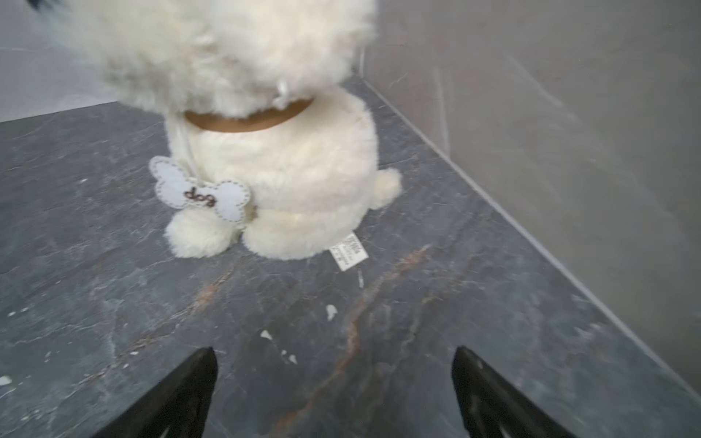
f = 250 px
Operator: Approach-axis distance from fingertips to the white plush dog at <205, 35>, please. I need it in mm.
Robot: 42 millimetres or so.
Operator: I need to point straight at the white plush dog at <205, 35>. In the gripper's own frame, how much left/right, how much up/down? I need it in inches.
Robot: Go 1.9 inches to the left and 4.1 inches up.
